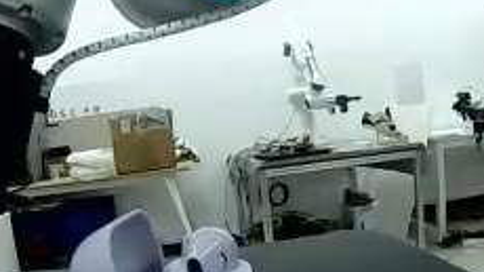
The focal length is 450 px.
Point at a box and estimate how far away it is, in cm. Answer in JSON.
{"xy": [142, 133], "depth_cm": 245.6}
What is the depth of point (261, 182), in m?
2.31
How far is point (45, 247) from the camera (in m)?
2.67
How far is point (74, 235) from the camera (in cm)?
272.4
